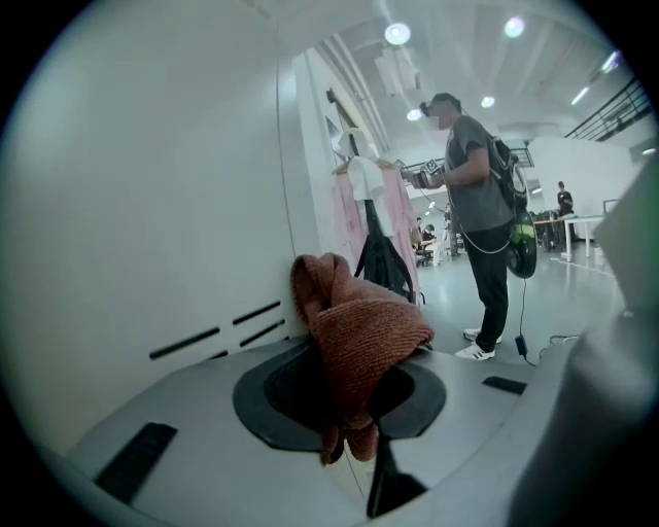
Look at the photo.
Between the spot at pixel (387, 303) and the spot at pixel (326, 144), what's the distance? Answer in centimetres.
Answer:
163.0 centimetres.
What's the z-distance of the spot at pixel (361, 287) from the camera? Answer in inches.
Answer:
4.0 inches.
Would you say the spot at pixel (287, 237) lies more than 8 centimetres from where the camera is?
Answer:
Yes.
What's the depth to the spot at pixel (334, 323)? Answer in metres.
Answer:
0.084 metres.
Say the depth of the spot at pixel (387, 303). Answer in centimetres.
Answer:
8.5 centimetres.
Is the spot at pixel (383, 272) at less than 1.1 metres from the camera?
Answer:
Yes.
